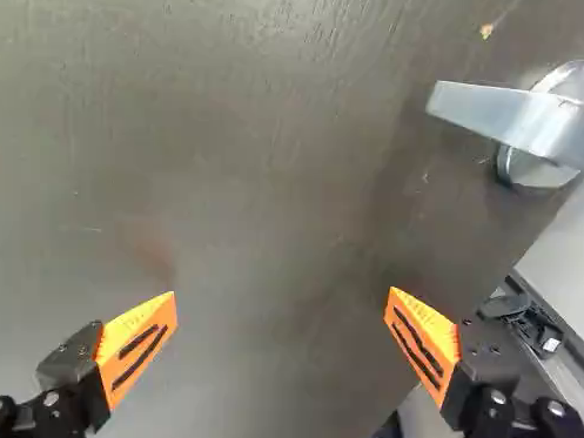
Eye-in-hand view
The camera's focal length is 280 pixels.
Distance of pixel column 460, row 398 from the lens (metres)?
Estimated at 0.113 metres.
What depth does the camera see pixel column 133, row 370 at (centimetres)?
About 13.1 centimetres from the camera.
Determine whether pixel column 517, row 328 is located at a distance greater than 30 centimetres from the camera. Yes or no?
Yes
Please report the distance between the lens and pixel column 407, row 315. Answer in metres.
About 0.157 metres.
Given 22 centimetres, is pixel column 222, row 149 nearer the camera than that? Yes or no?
Yes
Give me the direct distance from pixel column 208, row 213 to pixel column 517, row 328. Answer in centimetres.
It's about 75.6 centimetres.
